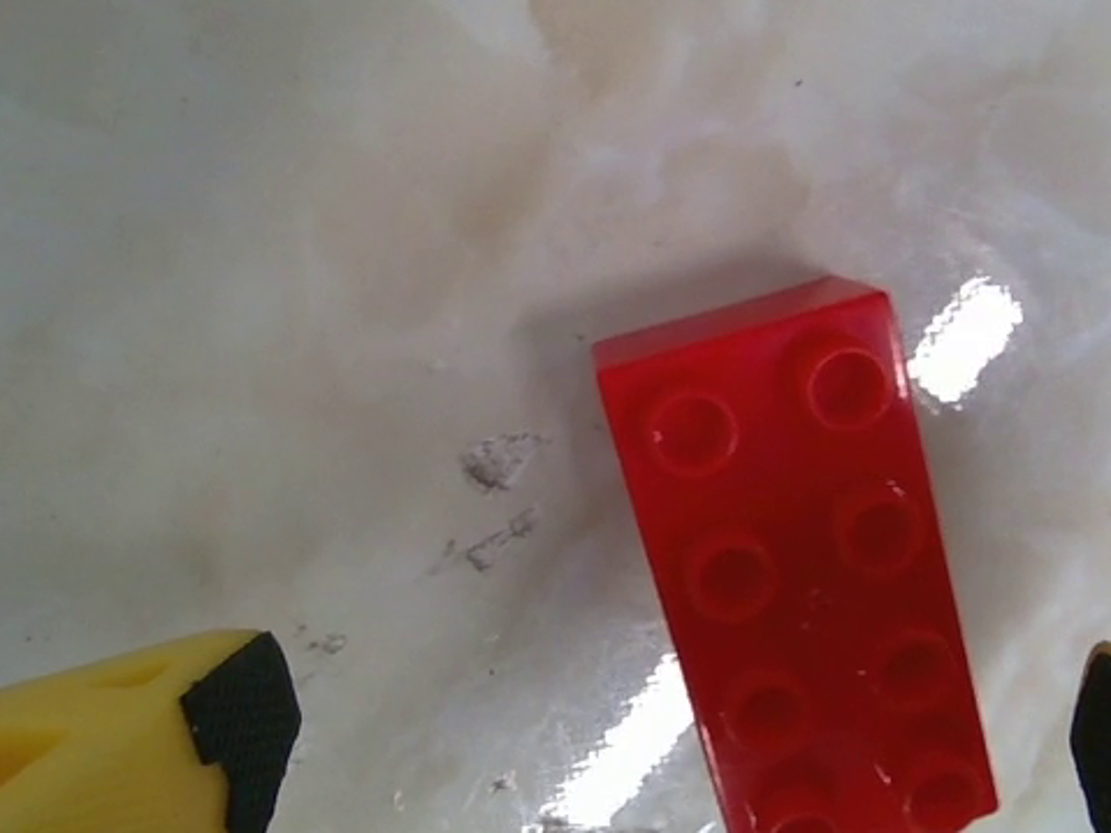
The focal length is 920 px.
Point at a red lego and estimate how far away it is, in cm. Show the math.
Position in the image: (764, 416)
Endpoints: (669, 620), (940, 544)
Size in the image = sqrt((940 - 669)^2 + (620 - 544)^2) = 281 px
Physical size ≈ 3.0 cm
Distance from the camera = focal length * physical size / size in the image = 920 * 3.0 / 281 = 9.8 cm
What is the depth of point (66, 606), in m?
0.11
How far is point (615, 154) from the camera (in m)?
0.11
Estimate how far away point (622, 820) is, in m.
0.12
